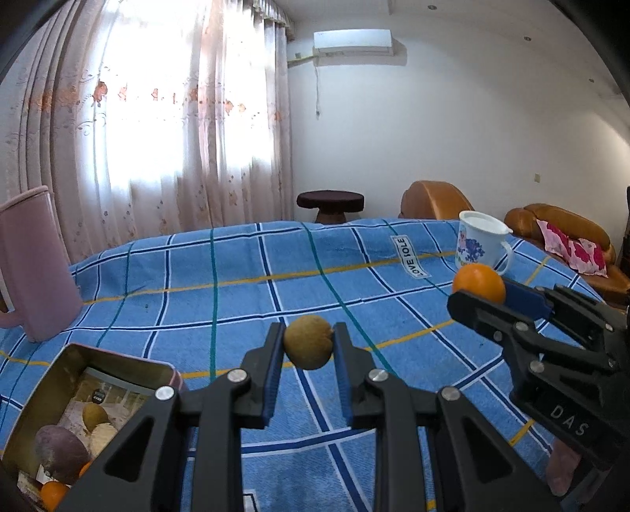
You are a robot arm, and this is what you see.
Operator: depth of the surface at (442, 116)
Robot: 1.76 m
Operator: Is the surface at (160, 160) more distant from the camera than 0.54 m?
Robot: yes
Operator: Which one is deeper in the image, the surface at (427, 156) or the surface at (311, 413)?
Robot: the surface at (427, 156)
Operator: distance camera the surface at (404, 201)
Robot: 1.81 m
Operator: Out of the surface at (126, 356) and the surface at (402, 209), which one is the farther away?
Robot: the surface at (402, 209)
